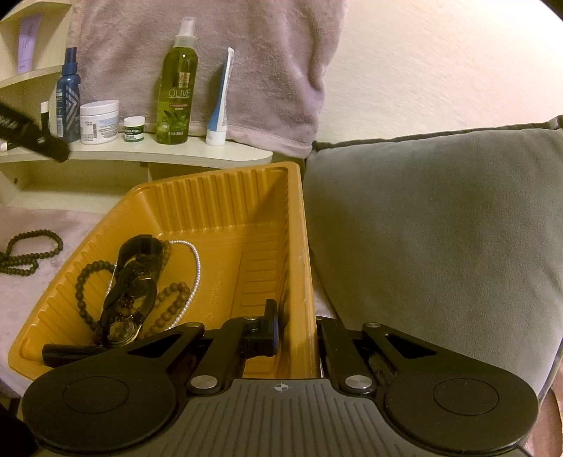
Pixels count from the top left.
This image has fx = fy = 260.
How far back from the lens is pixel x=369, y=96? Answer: 15.1 in
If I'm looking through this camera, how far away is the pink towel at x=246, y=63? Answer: 11.8 in
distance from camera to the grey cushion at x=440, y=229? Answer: 7.2 in
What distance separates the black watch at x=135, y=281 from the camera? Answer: 8.8 in
